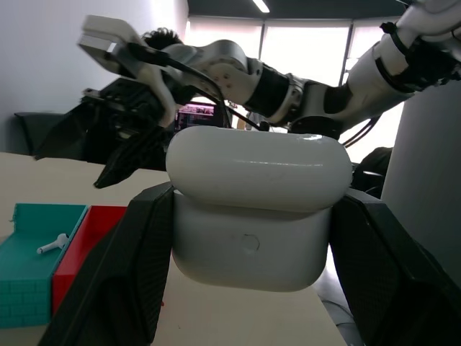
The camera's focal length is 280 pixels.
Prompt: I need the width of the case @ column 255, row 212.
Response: Best guess: 48 mm.

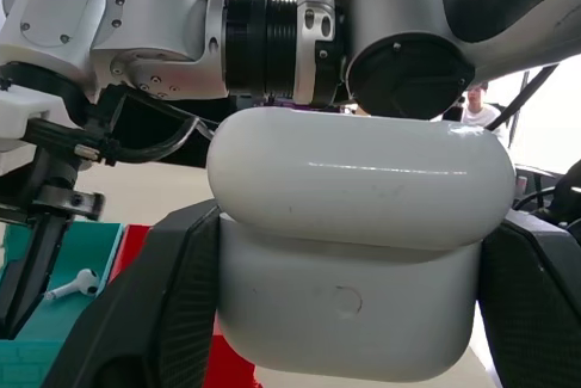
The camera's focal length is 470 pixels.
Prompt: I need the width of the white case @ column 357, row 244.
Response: Best guess: 47 mm.

